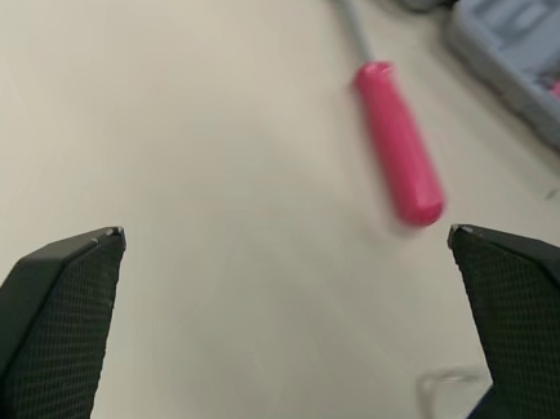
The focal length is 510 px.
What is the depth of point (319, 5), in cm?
27.7
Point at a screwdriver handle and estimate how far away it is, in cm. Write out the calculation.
Location: (412, 181)
Edges: (375, 151), (418, 136)
Size in the image = sqrt((418 - 375)**2 + (151 - 136)**2) = 46 px
Actual size ~ 2.1 cm
Distance = focal length * actual size / size in the image = 510 * 2.1 / 46 = 23.3 cm
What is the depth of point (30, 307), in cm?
6.5
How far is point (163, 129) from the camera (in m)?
0.235
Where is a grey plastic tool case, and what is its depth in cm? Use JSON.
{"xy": [536, 0], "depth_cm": 28.7}
